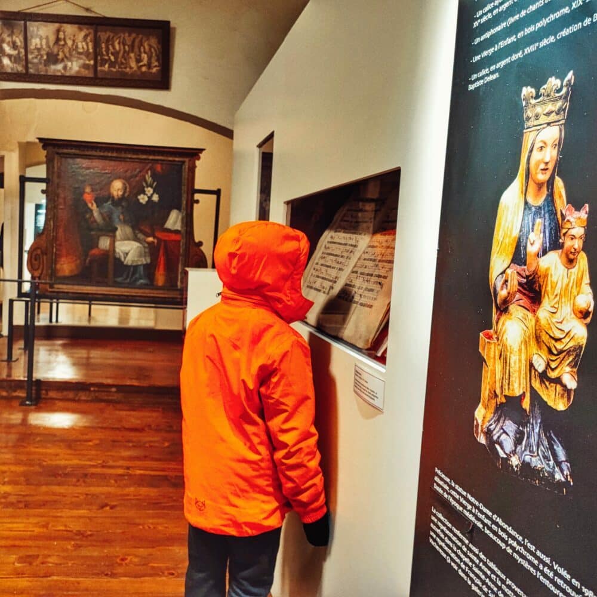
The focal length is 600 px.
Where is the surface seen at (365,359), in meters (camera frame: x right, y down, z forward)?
(0.17, 0.16, 1.56)

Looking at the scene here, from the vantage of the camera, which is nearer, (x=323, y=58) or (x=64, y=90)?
(x=323, y=58)

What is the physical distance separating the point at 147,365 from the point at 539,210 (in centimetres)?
580

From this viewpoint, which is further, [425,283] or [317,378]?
[317,378]

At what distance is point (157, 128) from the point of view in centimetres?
777

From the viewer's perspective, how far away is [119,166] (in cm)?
569

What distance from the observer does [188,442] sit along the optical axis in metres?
1.81

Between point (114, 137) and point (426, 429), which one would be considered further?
point (114, 137)

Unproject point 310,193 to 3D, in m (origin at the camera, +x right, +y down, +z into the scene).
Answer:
(0.04, -0.37, 2.10)

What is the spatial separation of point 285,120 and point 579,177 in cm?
205

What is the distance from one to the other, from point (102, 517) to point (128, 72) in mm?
3427

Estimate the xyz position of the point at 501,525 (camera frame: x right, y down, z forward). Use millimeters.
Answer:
(285, 318, 841)

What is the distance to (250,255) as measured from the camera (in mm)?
1649

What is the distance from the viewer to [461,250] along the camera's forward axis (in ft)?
3.22

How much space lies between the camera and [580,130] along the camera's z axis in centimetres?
71

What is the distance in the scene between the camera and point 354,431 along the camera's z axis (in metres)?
1.59

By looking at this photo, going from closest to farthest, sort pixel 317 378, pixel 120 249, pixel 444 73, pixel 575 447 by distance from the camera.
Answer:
1. pixel 575 447
2. pixel 444 73
3. pixel 317 378
4. pixel 120 249

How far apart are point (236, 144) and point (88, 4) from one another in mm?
1686

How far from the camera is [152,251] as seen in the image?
579 centimetres

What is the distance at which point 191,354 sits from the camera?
1.77 meters

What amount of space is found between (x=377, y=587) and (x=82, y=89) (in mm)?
4626

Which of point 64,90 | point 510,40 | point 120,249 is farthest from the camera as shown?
point 120,249

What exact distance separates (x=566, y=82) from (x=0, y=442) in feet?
14.0
